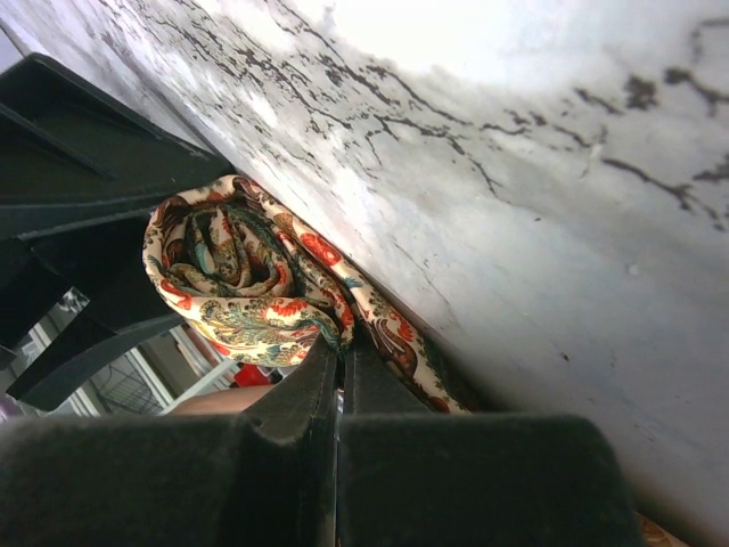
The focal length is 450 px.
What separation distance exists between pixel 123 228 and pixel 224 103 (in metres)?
0.127

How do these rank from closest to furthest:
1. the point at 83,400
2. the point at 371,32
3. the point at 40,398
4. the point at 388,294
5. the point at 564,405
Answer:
the point at 371,32 < the point at 564,405 < the point at 388,294 < the point at 40,398 < the point at 83,400

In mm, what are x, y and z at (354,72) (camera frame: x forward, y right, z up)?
(63, -2, 29)

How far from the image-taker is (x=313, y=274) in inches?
4.87

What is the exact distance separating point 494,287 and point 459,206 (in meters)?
0.016

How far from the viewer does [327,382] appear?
96 millimetres

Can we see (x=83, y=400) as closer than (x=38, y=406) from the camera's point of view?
No

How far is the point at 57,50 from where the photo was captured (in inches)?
12.05

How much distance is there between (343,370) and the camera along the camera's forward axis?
110 millimetres

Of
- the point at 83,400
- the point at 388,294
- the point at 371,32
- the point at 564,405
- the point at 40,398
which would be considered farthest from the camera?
the point at 83,400

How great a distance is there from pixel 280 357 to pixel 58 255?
0.384ft

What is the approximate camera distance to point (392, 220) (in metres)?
0.085

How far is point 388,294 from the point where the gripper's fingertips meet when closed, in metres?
0.040

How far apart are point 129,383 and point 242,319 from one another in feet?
8.197

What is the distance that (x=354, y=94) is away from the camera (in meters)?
0.066

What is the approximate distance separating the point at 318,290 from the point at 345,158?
4.9 cm

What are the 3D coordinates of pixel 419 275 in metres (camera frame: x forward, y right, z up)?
(0.091, 0.011, 0.000)

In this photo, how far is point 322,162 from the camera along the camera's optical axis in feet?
0.299

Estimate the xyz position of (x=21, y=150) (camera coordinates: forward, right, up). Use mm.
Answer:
(146, -115, 41)

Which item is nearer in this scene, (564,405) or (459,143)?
(459,143)

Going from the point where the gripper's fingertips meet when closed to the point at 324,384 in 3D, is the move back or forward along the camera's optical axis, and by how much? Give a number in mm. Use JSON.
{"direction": "back", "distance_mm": 55}

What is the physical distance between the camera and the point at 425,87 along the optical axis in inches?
2.13

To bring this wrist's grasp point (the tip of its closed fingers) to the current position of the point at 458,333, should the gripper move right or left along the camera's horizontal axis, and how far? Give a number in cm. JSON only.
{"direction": "right", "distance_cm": 2.6}

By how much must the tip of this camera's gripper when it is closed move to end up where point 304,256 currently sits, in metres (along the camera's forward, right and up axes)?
(-0.022, -0.012, 0.025)

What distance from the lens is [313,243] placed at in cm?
12.4

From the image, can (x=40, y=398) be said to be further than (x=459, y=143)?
Yes
